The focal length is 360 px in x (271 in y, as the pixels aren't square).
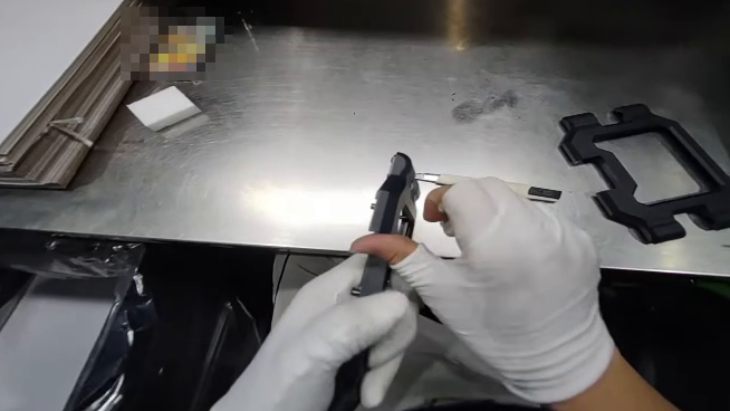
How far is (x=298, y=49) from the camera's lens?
18.93 inches

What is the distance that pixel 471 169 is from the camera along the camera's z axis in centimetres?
37.5

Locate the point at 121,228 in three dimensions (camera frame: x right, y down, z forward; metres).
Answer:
(-0.246, 0.026, 0.410)

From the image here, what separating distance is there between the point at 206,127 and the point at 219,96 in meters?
0.061

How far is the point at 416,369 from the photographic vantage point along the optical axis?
447 millimetres

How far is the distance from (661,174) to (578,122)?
10.9 centimetres

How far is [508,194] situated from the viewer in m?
0.185

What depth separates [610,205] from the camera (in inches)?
13.60

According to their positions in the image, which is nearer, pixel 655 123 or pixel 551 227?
pixel 551 227

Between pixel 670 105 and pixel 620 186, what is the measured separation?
0.171 metres

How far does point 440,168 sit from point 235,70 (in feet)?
1.095

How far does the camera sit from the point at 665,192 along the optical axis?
1.137 ft

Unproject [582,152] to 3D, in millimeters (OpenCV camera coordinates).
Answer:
(229, -72, 358)

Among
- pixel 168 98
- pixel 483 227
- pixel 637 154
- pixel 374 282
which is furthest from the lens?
pixel 168 98

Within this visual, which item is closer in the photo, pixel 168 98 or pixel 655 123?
pixel 655 123

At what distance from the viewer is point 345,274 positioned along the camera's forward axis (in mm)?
232

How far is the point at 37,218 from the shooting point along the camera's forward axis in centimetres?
42.3

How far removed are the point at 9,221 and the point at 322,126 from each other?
1.128 ft

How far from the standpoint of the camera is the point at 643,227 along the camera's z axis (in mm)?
335

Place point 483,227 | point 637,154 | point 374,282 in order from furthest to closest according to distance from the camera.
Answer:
point 637,154 > point 374,282 > point 483,227

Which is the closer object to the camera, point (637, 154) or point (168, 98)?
point (637, 154)

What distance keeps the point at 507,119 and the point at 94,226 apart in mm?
469

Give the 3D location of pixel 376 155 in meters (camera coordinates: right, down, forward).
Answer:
(0.012, -0.072, 0.393)
